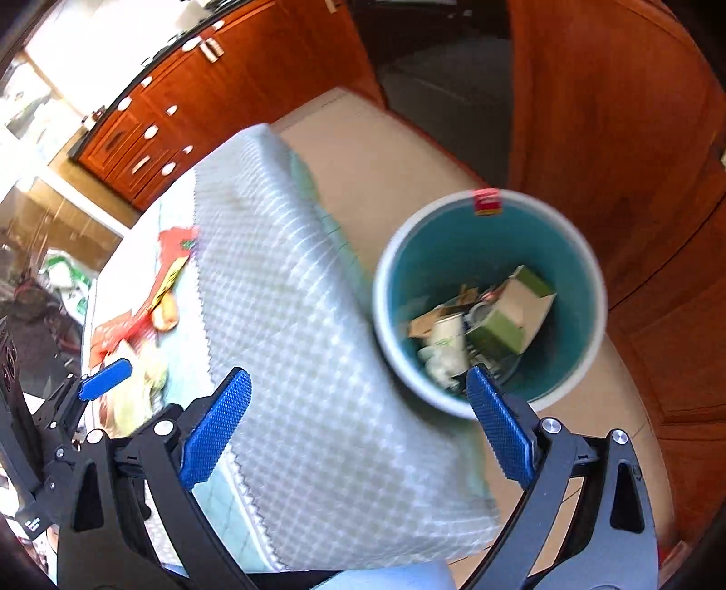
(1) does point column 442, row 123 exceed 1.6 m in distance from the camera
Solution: No.
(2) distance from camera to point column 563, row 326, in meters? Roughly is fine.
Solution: About 0.27 m.
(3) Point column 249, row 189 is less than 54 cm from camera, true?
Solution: Yes.
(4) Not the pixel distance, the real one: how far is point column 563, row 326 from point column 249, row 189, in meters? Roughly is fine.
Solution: About 0.42 m.
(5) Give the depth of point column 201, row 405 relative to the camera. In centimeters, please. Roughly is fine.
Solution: About 8 cm.
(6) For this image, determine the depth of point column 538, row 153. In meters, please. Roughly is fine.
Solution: About 0.39 m.
